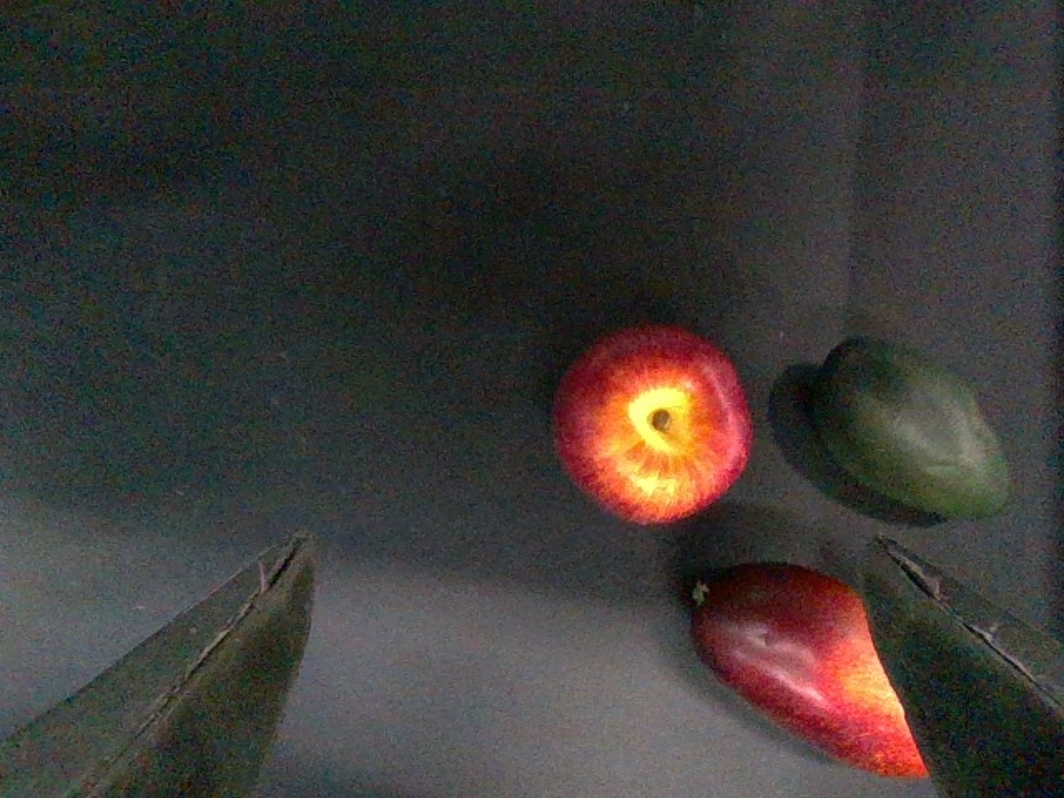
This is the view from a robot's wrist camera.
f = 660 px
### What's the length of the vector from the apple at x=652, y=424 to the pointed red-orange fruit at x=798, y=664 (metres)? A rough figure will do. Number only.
0.10

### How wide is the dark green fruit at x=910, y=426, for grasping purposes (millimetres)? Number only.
61

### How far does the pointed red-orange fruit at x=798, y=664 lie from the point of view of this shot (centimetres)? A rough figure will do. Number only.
25

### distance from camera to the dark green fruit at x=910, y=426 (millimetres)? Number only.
277

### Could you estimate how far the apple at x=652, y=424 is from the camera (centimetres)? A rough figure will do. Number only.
26

